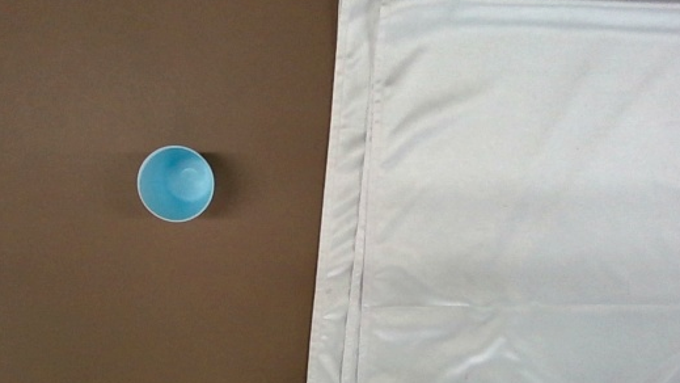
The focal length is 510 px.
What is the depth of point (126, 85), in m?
0.572
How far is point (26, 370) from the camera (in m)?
0.624
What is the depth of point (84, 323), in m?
0.615
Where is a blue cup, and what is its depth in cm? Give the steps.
Location: (174, 182)
Opposite edges: (176, 146), (176, 221)
Apparent size = 221 − 146 = 75 px
Actual size ≈ 8.5 cm
Depth = focal length × actual size / apparent size = 510 × 8.5 / 75 = 57.8 cm
